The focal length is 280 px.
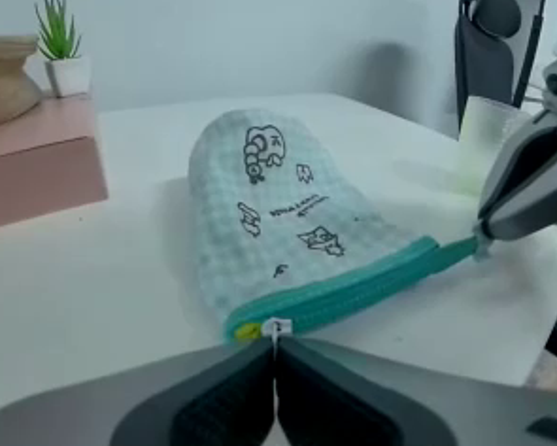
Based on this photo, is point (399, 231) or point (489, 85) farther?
point (489, 85)

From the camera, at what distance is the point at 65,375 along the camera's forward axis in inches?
4.22

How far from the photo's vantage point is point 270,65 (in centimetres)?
62.9

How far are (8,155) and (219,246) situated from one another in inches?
6.84

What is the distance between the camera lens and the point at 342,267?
0.161 m

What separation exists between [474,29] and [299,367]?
76.3 centimetres

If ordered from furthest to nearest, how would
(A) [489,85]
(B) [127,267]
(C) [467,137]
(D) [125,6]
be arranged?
(A) [489,85], (D) [125,6], (C) [467,137], (B) [127,267]

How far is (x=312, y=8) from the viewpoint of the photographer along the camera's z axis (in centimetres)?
59.1

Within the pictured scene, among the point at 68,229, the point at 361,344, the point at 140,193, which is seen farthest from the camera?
the point at 140,193

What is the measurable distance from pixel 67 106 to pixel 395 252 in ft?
1.147

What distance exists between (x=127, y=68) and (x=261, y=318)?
22.64 inches

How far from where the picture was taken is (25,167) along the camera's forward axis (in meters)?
0.168

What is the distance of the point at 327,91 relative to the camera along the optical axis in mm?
755

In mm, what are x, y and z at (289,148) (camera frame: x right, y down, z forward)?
(9, -58, 216)

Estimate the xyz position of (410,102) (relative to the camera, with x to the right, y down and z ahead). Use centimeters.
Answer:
(49.9, -44.5, 96.1)

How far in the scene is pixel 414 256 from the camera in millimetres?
153

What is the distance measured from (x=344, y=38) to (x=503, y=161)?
670 millimetres

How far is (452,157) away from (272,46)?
1.573 feet

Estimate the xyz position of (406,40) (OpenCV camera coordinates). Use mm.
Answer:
(428, -595, 788)

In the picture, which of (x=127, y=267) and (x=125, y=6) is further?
(x=125, y=6)

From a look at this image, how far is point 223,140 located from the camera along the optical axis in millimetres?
192

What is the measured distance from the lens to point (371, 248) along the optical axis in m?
0.172

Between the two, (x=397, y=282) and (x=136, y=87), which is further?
(x=136, y=87)
